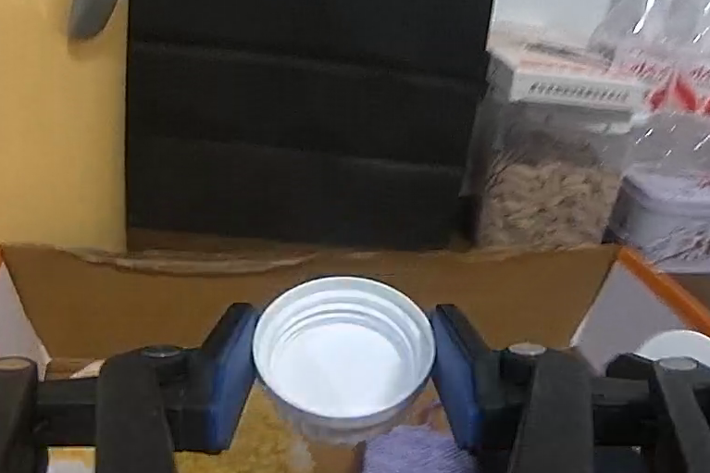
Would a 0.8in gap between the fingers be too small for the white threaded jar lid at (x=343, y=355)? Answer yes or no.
Yes.
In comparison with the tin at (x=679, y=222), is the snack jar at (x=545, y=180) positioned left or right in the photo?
left
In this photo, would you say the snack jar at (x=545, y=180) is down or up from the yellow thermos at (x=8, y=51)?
down
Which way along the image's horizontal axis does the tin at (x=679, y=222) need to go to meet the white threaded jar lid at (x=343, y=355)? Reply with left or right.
left
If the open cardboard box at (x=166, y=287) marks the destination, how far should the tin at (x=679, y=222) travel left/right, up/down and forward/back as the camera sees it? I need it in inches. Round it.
left 13 / down 0 / back 7
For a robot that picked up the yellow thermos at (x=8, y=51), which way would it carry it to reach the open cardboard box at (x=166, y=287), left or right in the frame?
right
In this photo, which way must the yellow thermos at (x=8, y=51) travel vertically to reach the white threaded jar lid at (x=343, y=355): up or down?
down
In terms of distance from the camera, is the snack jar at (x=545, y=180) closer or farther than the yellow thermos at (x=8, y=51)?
farther
